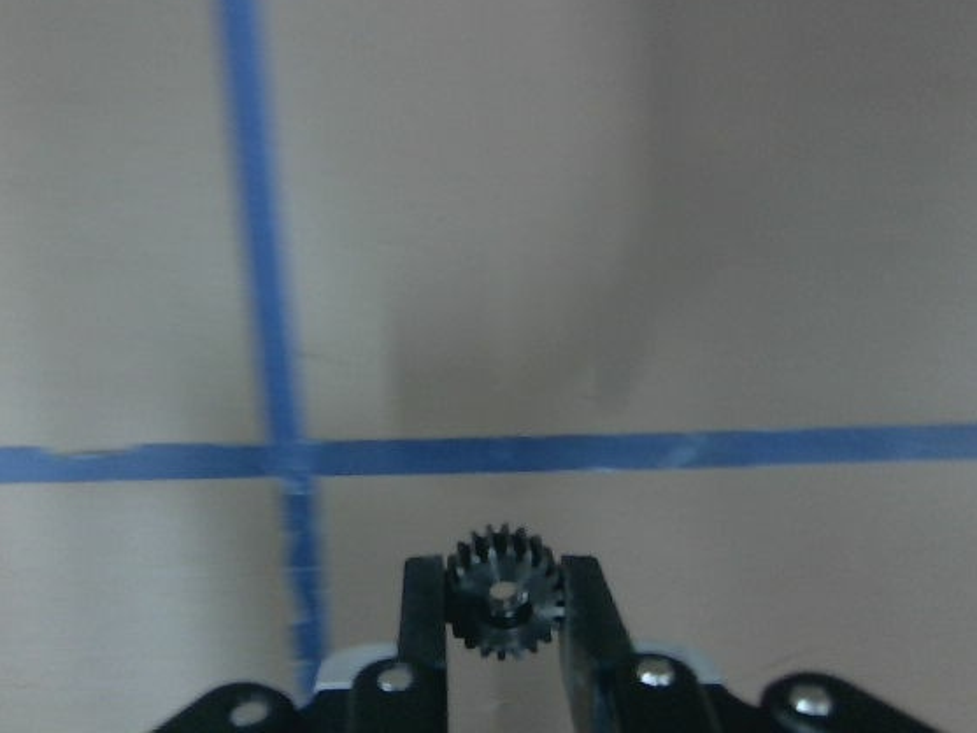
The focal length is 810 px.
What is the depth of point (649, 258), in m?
0.21
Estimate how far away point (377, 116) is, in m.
0.20
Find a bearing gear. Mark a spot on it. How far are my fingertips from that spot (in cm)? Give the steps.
Where the fingertips would meet: at (501, 607), depth ≈ 16.0 cm
Bearing gear: at (506, 605), depth ≈ 14.0 cm
Ahead = object depth − fingertip depth = 14.0 − 16.0 = -2.0 cm
Right of the fingertips ≈ -0.1 cm
Down from the fingertips ≈ -0.7 cm
Total distance = √(ahead² + right² + down²) = √((-2.0)² + (-0.1)² + (-0.7)²) = 2.1 cm
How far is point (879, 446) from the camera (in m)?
0.22
